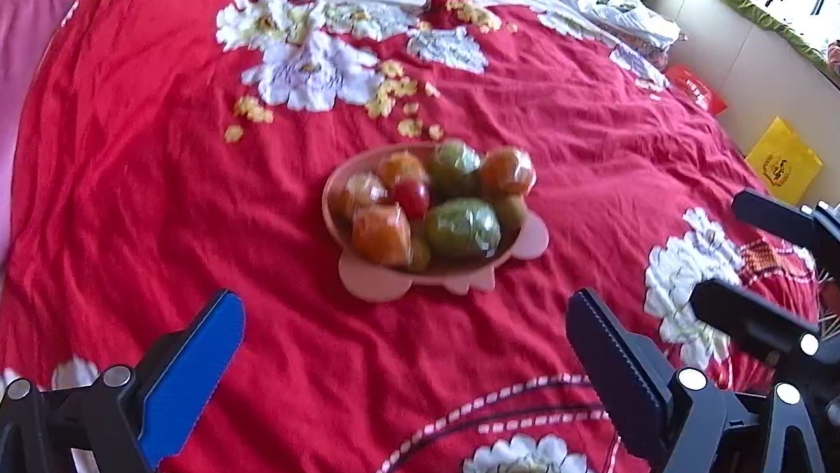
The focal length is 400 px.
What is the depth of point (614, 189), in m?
0.338
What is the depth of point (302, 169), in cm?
31.3
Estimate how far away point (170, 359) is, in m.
0.072
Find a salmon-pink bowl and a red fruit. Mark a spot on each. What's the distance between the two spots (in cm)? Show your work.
Salmon-pink bowl: at (372, 282), depth ≈ 24.4 cm
Red fruit: at (408, 194), depth ≈ 28.1 cm
Gap in the image plane ≈ 5.9 cm
Depth gap = 28.1 - 24.4 = 3.7 cm
Straight-line distance = sqrt(gap in the image plane^2 + depth gap^2) = sqrt(5.9^2 + 3.7^2) = 7.0 cm
